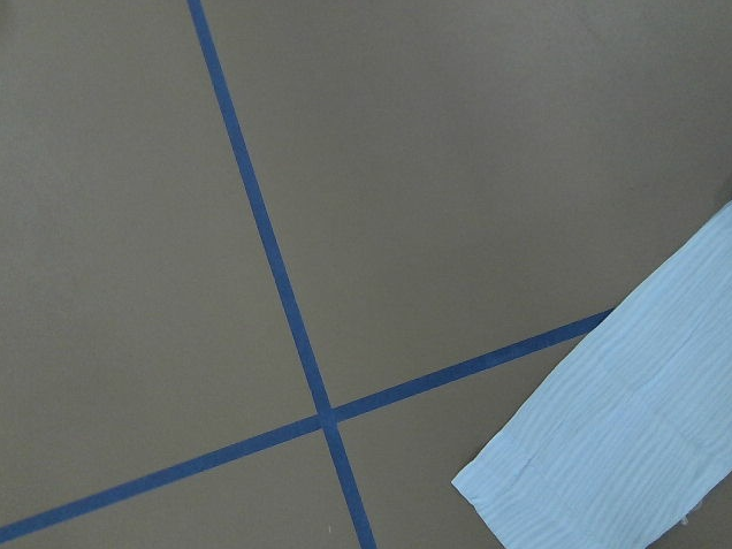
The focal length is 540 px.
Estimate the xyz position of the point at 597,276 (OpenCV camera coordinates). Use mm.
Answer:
(162, 2, 373)

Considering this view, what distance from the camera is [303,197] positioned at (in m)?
0.387

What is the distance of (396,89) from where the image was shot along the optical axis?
1.306 feet

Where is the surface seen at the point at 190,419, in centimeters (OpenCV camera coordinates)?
(-12.0, 9.9, 36.5)

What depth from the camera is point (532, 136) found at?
15.33 inches

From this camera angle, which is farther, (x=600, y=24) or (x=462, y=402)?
(x=600, y=24)

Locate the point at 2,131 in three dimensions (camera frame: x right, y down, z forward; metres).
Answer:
(-0.273, -0.107, 0.401)

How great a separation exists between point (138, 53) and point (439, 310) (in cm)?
29.8

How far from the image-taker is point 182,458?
361 mm

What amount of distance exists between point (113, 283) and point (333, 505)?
217mm

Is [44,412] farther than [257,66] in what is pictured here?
No

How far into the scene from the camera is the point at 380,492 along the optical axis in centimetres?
35.4

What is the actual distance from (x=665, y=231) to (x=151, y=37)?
406 millimetres

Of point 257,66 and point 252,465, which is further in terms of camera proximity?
point 257,66

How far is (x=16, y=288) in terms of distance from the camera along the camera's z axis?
38.2 centimetres

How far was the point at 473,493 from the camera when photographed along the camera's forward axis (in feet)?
1.154

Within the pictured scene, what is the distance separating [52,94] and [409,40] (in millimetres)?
273

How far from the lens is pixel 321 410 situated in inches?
14.31

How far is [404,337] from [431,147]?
0.139 metres

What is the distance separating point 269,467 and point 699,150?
376mm

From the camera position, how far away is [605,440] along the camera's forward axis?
1.165 feet
